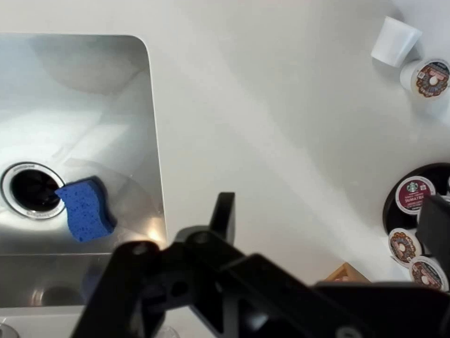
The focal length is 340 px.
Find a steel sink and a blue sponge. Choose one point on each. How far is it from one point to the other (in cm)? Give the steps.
Steel sink: at (100, 103), depth ≈ 44.3 cm
Blue sponge: at (85, 211), depth ≈ 50.2 cm
Gap across the image ≈ 15.4 cm
Depth gap = 50.2 - 44.3 = 5.9 cm
Straight-line distance = √(gap across the image² + depth gap²) = √(15.4² + 5.9²) = 16.5 cm
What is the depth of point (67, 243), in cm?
53.1
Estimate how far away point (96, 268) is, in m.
0.549
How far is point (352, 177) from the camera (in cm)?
48.7
